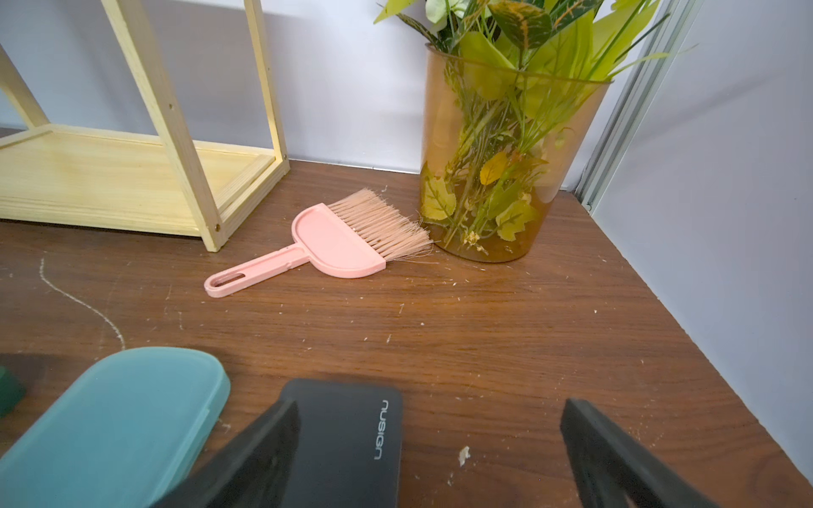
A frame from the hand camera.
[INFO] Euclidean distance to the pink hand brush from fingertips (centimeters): 24
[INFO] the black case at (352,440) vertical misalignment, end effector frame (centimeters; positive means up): -6
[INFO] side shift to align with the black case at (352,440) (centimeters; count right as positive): -3
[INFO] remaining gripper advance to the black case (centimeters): 3
